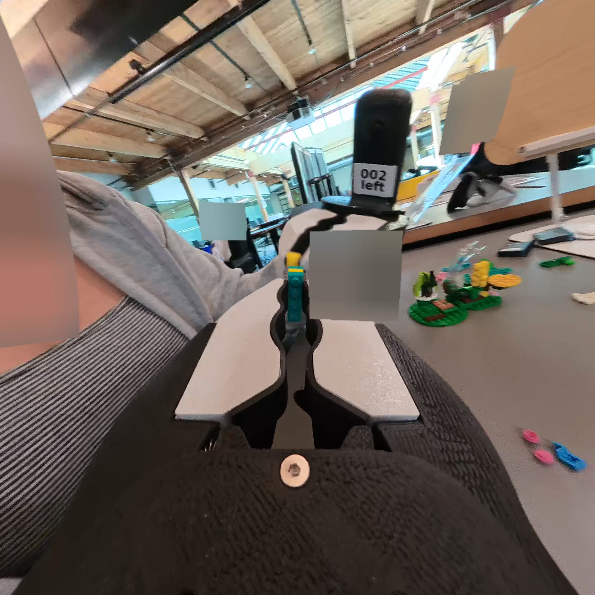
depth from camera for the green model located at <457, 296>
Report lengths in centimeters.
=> It's about 33.4 cm away.
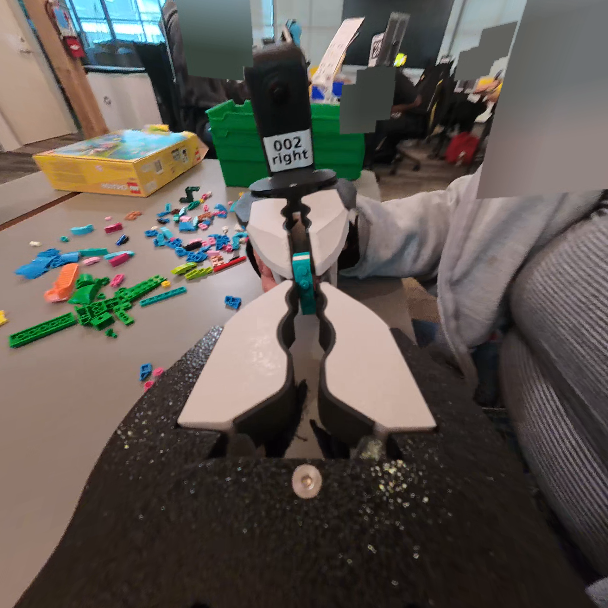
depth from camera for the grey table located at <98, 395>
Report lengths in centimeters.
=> It's about 20.1 cm away.
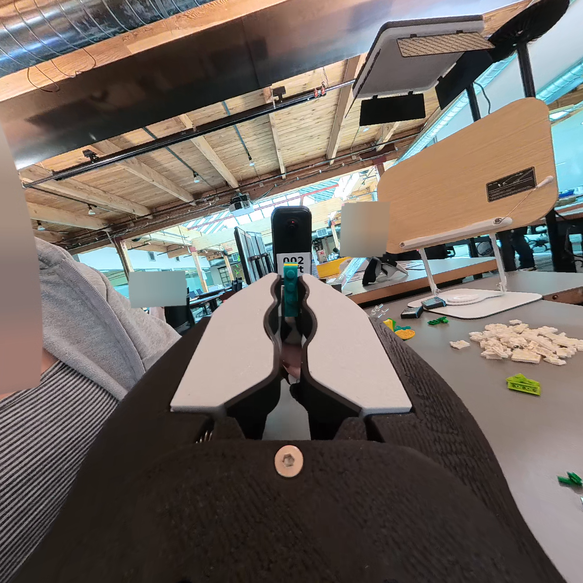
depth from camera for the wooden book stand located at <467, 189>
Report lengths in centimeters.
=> It's about 51.6 cm away.
